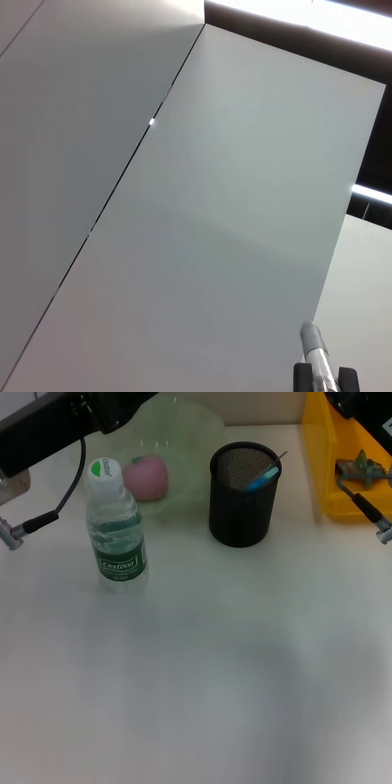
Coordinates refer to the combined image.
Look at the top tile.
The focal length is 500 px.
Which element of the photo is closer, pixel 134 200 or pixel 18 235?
pixel 18 235

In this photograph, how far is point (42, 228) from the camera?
0.699 meters

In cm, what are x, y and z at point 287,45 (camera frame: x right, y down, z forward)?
(56.5, -93.7, 308.9)

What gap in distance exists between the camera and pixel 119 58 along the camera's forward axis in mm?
754

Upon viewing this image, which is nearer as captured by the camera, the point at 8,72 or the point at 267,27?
the point at 8,72

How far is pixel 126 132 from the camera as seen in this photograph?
2.828ft

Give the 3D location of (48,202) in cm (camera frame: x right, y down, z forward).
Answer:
(-20.1, 0.8, 69.2)

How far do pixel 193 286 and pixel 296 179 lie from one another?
10.93 inches

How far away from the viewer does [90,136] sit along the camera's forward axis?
743mm

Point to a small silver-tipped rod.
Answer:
(314, 351)

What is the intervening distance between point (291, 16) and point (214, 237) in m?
2.058

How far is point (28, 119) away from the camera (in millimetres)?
587

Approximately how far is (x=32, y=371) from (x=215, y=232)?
35.8 centimetres

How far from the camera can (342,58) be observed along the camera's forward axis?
9.955 feet

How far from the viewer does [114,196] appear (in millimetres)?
890

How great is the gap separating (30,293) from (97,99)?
29.6 cm

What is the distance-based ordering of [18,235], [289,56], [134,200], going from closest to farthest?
[18,235] < [134,200] < [289,56]

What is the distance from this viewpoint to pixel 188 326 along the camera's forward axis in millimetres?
792
